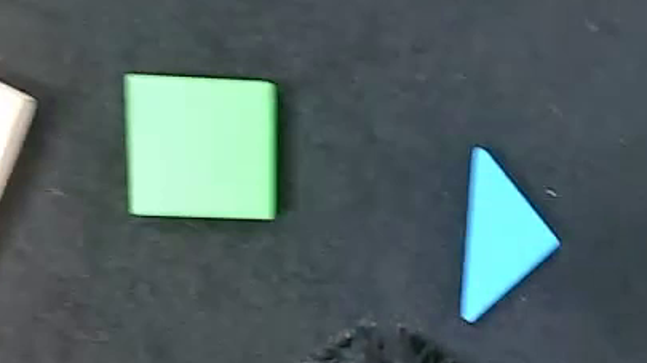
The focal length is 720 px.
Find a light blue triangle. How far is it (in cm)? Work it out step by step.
Position in the image: (502, 237)
Opposite edges: (465, 234), (559, 240)
Size in the image = √((559 - 465)² + (240 - 234)²) = 94 px
Actual size ≈ 2.7 cm
Depth = focal length · actual size / size in the image = 720 · 2.7 / 94 = 20.7 cm
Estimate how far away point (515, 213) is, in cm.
20.3
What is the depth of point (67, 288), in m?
0.197
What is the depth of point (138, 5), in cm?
18.8
